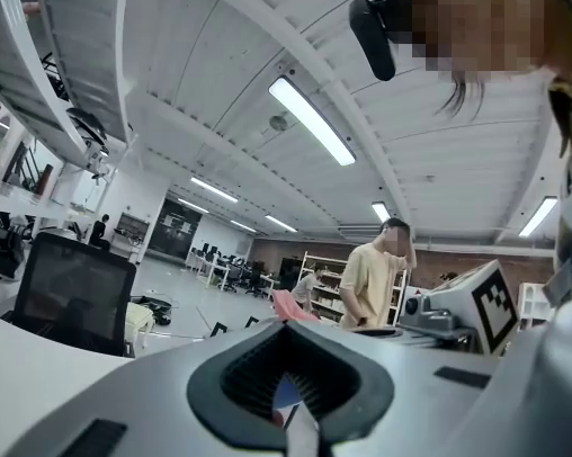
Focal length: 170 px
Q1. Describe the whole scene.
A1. The camera looks out over a gripper into a big room with a white ceiling and long strip lights. A person in a pale yellow top stands near some shelves, and another person's head is close to the camera at the top right. There is a black office chair on the left, and more desks and chairs in the background.

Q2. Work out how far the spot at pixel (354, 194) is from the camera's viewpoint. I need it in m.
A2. 3.12 m

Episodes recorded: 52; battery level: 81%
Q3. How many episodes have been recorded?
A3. 52 episodes

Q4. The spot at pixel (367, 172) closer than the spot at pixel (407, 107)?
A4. no

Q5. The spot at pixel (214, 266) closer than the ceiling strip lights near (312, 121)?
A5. no

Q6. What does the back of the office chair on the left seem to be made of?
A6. It seems to be made of black mesh.

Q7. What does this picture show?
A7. It shows a large indoor workspace seen from a low camera on a gripper, with people, shelves, chairs and bright ceiling lights.

